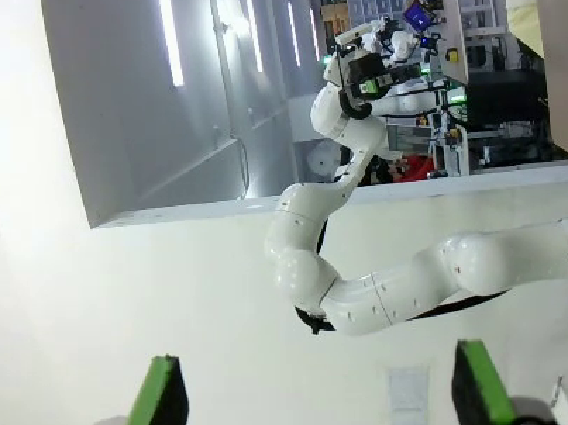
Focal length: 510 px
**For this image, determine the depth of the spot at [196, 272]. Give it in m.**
2.14 m.

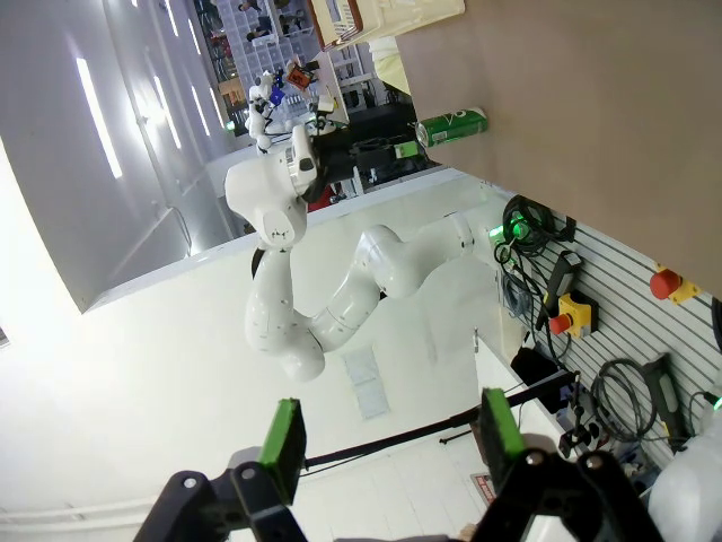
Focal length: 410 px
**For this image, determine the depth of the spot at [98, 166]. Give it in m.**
2.40 m.

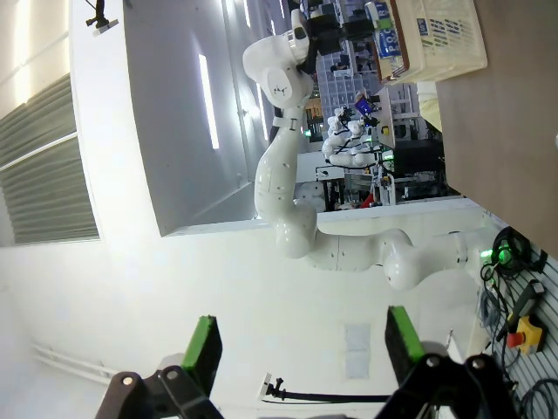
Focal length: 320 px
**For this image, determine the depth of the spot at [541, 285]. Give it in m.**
0.55 m.

